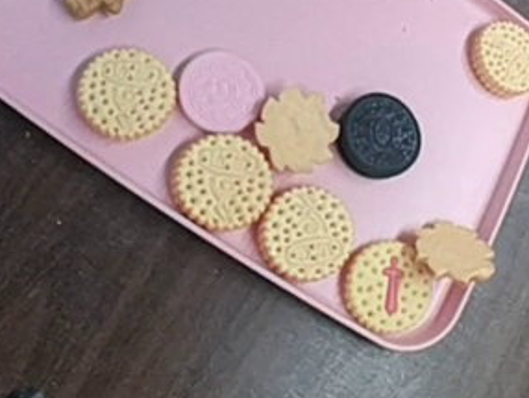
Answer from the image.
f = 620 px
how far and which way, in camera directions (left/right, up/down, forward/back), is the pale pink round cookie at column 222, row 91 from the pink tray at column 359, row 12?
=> Left: 7.4 cm, down: 4.7 cm, back: 4.1 cm
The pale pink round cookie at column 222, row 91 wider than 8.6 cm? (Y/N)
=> N
